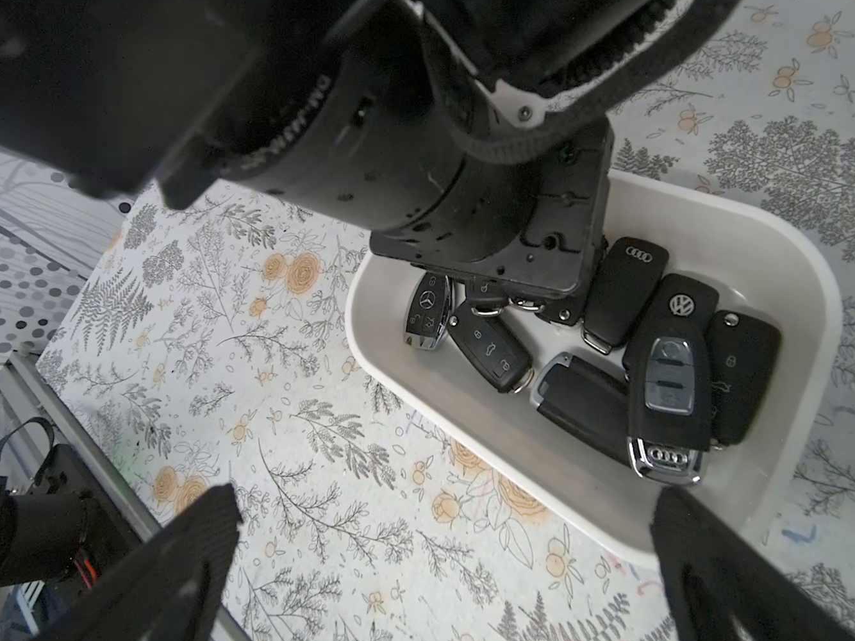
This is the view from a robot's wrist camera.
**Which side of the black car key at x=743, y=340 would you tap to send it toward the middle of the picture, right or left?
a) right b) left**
a

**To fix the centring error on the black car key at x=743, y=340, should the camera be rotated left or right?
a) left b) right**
b

